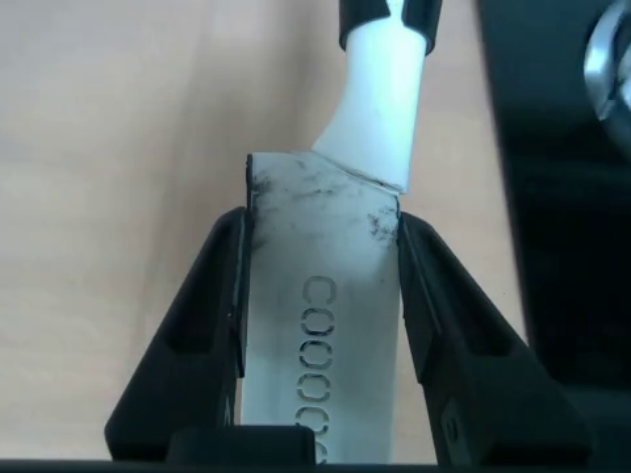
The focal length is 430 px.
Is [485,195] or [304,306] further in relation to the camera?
[485,195]

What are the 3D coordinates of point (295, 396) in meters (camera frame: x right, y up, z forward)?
(-0.006, -0.044, 0.119)

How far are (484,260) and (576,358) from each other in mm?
66

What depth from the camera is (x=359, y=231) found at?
0.398ft

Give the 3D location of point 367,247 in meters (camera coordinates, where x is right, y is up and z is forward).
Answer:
(0.014, -0.003, 0.121)

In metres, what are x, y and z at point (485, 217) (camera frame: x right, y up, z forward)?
(0.095, 0.011, 0.247)

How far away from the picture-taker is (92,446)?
0.623ft

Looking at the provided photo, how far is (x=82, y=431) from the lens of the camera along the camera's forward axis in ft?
0.631

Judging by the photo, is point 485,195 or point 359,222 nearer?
point 359,222

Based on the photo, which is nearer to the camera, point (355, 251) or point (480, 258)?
point (355, 251)

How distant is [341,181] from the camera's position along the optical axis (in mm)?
123

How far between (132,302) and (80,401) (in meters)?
0.050

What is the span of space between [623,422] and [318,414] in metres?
0.188

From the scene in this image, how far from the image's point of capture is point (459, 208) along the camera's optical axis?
24.6cm

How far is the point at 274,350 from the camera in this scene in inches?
4.68

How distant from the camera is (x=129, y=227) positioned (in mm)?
224

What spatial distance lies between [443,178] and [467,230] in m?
0.033

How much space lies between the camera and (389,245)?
0.400 feet

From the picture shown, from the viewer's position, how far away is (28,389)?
0.645 ft

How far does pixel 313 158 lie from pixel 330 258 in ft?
0.095

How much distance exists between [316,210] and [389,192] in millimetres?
21
